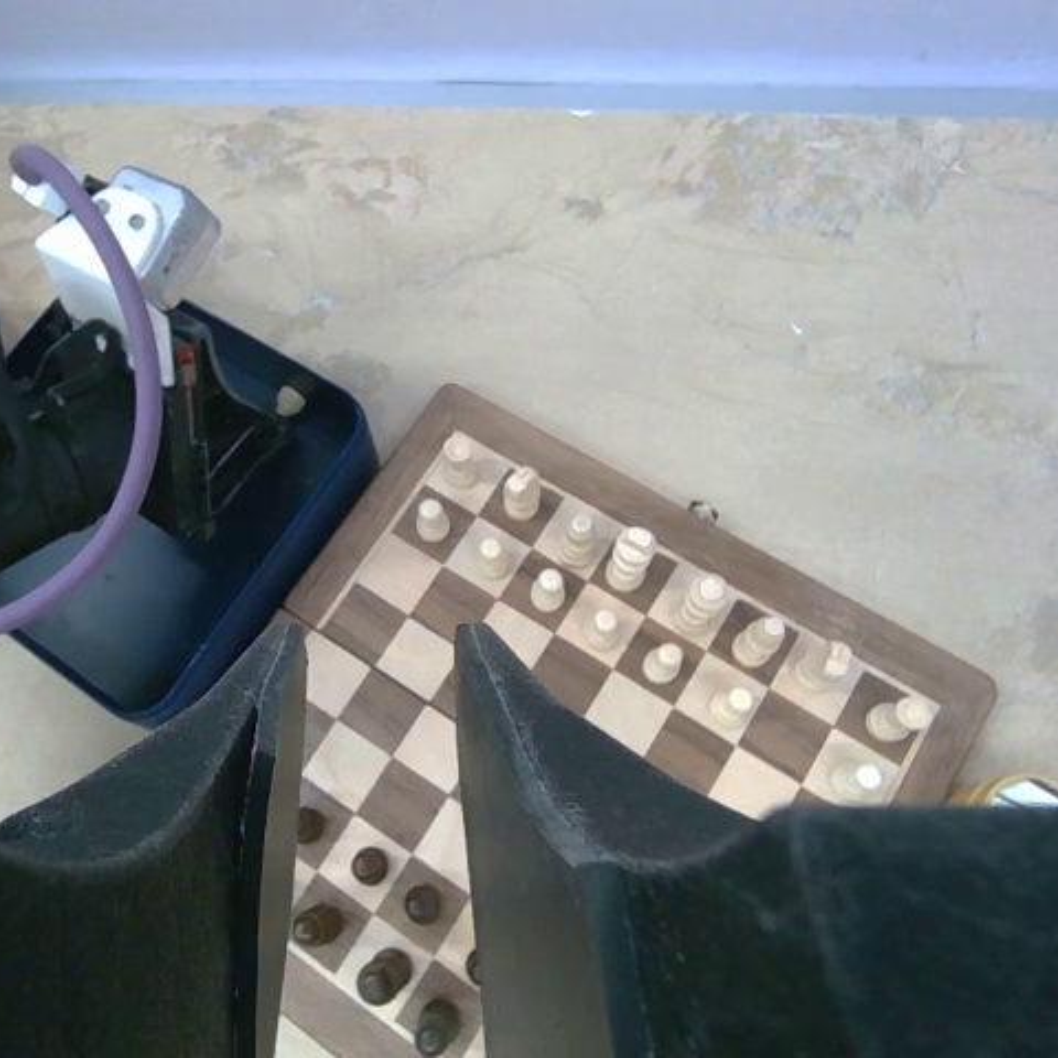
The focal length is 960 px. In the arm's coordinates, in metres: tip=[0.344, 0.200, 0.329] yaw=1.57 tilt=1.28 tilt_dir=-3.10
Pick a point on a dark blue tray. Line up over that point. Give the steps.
Dark blue tray: at (153, 629)
Going straight down, the gripper lands at: (477, 830)
Gap right in the picture ≈ -0.159 m
Gap up in the picture ≈ 0.099 m
Picture right, in the arm's axes = (cos(yaw), sin(yaw)) = (cos(1.57), sin(1.57)) = (0.001, 1.000)
Picture up, in the arm's axes = (-sin(yaw), cos(yaw)) = (-1.000, 0.001)
Move = gap right * picture right + gap up * picture up = -0.159 * (0.001, 1.000) + 0.099 * (-1.000, 0.001) = (-0.099, -0.159) m
Goal = tip + move = (0.344, 0.200) + (-0.099, -0.159) = (0.245, 0.041) m
Length of the move = sqrt((-0.099)^2 + (-0.159)^2) = 0.187 m
Lined up before the move (within 0.02 m)? 0.187 >= 0.02, so no
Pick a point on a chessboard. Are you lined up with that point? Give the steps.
Chessboard: at (770, 693)
Going straight down, the gripper lands at: (477, 830)
Gap right in the picture ≈ 0.133 m
Gap up in the picture ≈ 0.053 m
Picture right, in the arm's axes = (cos(yaw), sin(yaw)) = (cos(1.57), sin(1.57)) = (0.001, 1.000)
Picture up, in the arm's axes = (-sin(yaw), cos(yaw)) = (-1.000, 0.001)
Move = gap right * picture right + gap up * picture up = 0.133 * (0.001, 1.000) + 0.053 * (-1.000, 0.001) = (-0.053, 0.133) m
Goal = tip + move = (0.344, 0.200) + (-0.053, 0.133) = (0.291, 0.333) m
Length of the move = sqrt((-0.053)^2 + 0.133^2) = 0.143 m
Lined up (within 0.02 m)? 0.143 >= 0.02, so no
